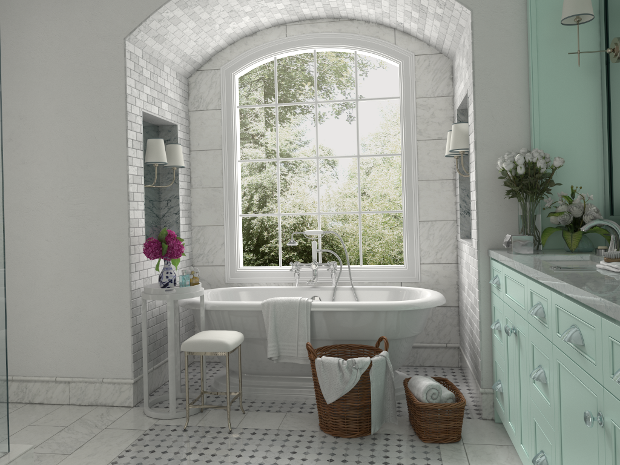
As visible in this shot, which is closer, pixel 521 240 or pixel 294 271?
pixel 521 240

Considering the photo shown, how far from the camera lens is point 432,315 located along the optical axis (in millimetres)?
4825

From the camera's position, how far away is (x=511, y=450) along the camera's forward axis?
313cm

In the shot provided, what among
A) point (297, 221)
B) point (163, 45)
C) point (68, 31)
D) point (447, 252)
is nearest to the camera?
point (68, 31)

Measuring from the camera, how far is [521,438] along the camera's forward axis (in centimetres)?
277

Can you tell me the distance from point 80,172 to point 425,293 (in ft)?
9.36

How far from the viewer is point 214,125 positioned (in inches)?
203

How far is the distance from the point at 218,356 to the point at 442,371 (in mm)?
1947

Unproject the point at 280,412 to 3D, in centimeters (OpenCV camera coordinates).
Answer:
(-21, 144, 382)

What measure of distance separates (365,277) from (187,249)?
1691 mm

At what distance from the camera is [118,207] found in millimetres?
4014

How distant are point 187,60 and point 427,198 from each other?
252 centimetres

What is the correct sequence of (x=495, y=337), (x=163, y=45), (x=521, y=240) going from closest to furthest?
(x=521, y=240) < (x=495, y=337) < (x=163, y=45)

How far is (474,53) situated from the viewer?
360 cm

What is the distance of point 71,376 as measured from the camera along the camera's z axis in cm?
407

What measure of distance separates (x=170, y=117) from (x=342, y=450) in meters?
3.10

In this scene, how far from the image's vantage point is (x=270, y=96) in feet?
33.8

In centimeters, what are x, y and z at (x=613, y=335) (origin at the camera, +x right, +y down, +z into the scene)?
(86, 36, 153)

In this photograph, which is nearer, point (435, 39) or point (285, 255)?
point (435, 39)

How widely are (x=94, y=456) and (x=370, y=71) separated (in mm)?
8267

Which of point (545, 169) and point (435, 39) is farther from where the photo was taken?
point (435, 39)

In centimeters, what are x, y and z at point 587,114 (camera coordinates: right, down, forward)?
(178, -61, 343)

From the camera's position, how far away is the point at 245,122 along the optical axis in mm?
10376
